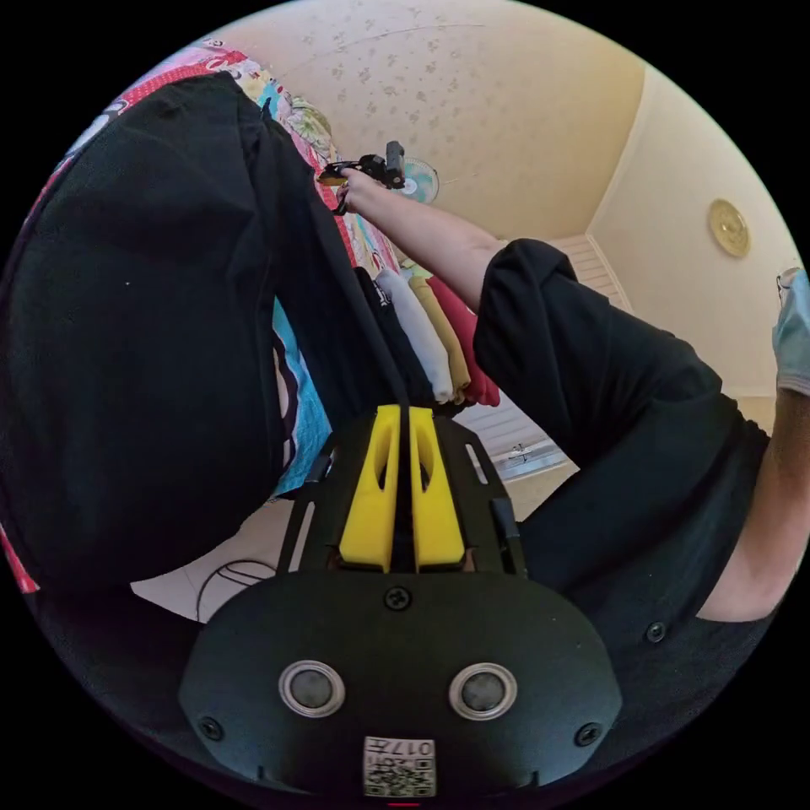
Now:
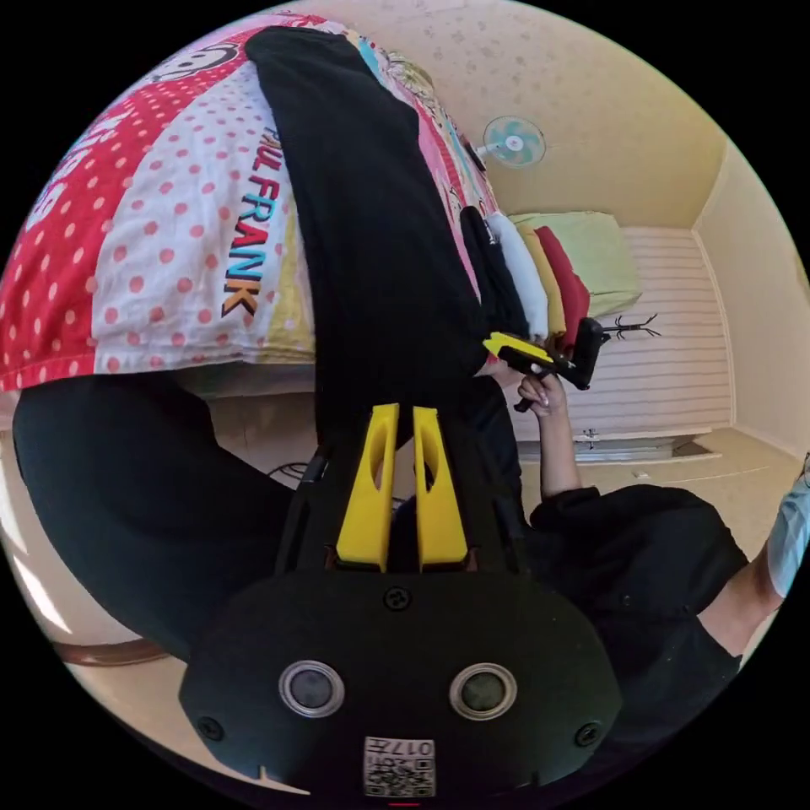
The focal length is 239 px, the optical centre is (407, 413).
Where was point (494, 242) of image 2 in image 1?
[385, 303]
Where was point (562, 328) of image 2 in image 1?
[466, 379]
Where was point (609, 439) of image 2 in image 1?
[540, 446]
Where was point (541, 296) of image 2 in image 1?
[440, 352]
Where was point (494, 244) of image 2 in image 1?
[386, 305]
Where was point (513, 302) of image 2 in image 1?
[411, 365]
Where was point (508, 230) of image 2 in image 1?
[399, 288]
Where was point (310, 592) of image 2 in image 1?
on the gripper
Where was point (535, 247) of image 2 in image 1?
[429, 301]
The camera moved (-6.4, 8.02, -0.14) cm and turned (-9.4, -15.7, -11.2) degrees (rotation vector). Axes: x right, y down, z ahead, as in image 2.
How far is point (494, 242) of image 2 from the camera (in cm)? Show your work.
In image 1: (385, 303)
Lens distortion: too large to triangulate
Depth ≈ 47.1 cm
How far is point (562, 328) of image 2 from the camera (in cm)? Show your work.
In image 1: (466, 379)
Lens distortion: too large to triangulate
Depth ≈ 46.3 cm
